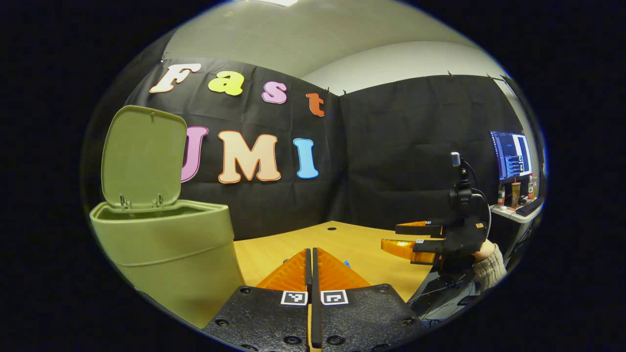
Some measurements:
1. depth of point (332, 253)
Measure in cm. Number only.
50.3
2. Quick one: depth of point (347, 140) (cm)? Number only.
115.2
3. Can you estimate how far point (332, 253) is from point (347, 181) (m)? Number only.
0.713
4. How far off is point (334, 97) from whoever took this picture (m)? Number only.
1.212
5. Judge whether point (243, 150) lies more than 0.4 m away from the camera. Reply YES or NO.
YES.
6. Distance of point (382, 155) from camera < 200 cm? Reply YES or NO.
YES.
